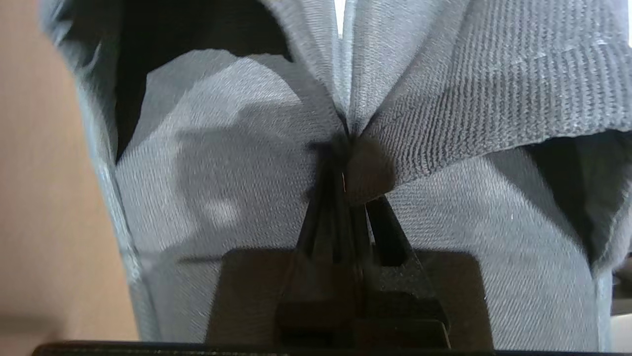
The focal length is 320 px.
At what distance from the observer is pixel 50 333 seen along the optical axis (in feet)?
1.44

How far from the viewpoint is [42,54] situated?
0.38m
